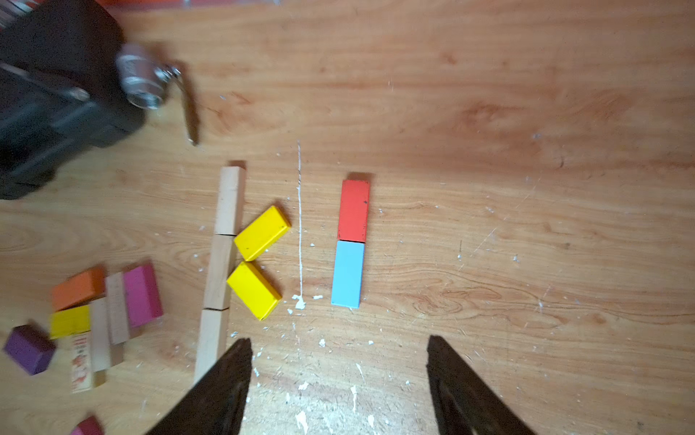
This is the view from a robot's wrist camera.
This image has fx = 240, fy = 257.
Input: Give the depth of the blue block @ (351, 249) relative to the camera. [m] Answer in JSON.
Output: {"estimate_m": 0.25}
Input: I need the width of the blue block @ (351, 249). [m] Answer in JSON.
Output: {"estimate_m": 0.03}
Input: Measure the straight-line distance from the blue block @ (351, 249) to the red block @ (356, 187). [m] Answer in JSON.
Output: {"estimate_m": 0.06}
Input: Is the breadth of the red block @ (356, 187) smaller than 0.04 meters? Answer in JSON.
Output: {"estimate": true}
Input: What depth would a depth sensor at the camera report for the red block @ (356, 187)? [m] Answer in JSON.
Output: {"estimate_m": 0.26}
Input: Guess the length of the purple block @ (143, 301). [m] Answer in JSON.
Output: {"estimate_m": 0.06}
